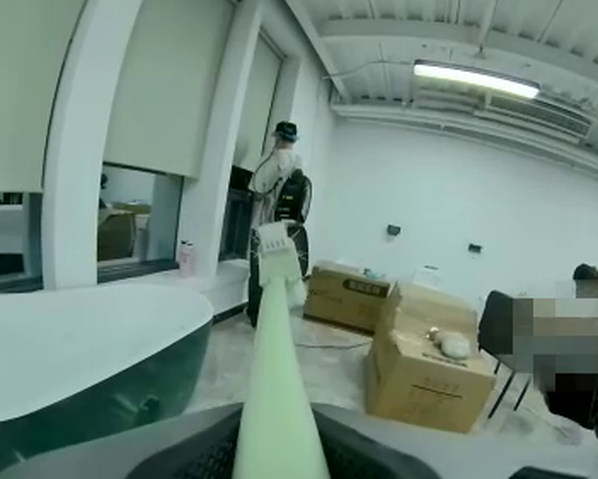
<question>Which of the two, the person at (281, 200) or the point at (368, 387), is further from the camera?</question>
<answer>the person at (281, 200)</answer>
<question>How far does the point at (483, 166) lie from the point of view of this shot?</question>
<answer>approx. 3.182 m</answer>
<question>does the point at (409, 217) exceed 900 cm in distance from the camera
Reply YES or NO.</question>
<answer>NO</answer>
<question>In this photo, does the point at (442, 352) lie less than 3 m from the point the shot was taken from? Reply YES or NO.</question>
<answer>YES</answer>
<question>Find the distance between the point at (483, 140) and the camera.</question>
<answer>approx. 3.109 m</answer>
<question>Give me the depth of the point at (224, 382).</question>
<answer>approx. 1.297 m</answer>
